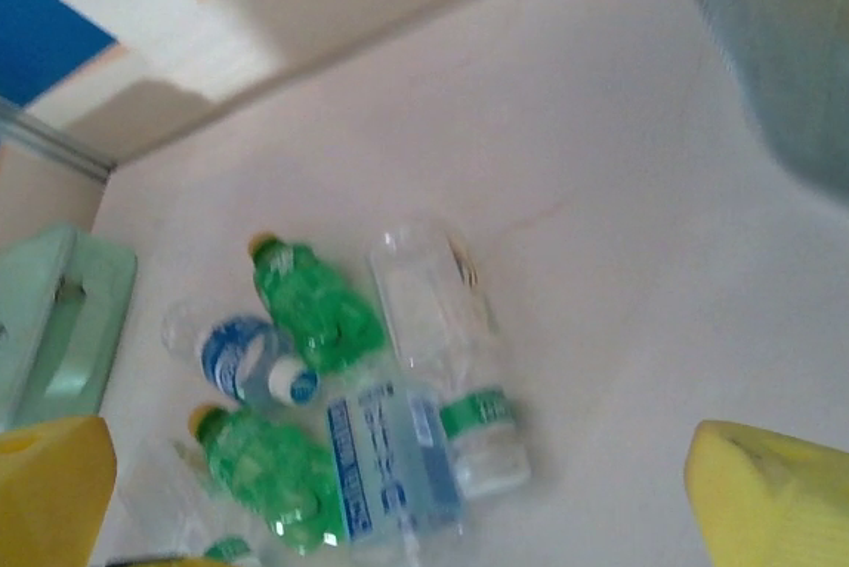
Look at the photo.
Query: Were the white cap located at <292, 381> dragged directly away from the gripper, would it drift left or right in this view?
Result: Left
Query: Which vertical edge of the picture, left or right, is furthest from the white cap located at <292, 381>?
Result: Right
